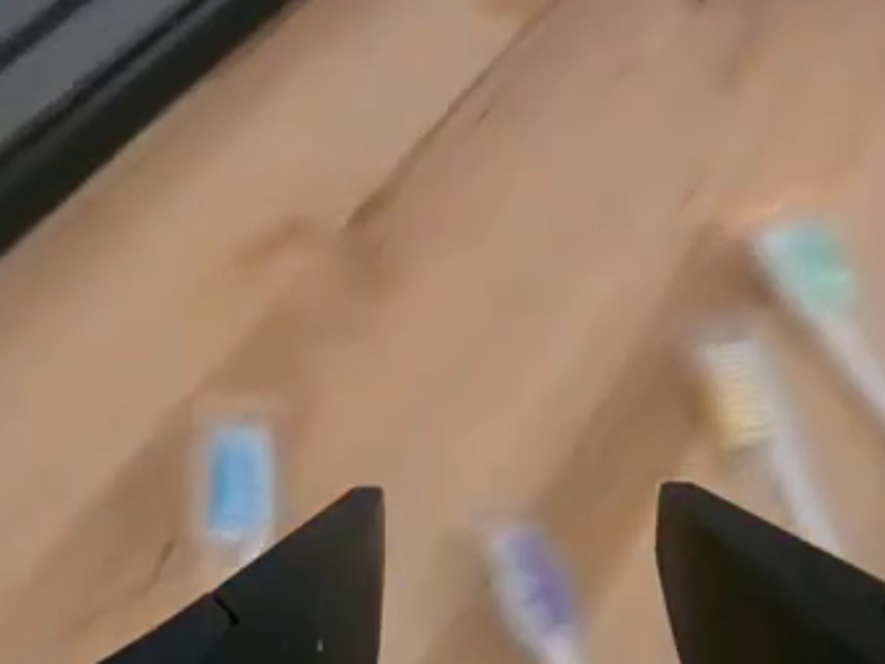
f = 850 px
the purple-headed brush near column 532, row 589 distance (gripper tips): 4.0in.
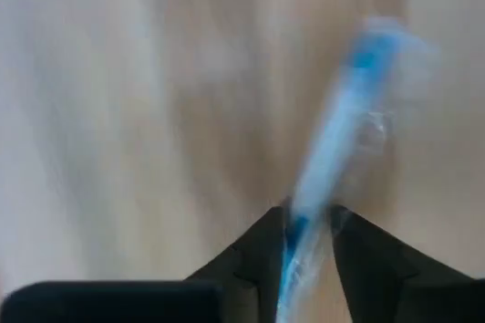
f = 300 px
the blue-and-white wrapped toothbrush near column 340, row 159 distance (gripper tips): 1.0in.
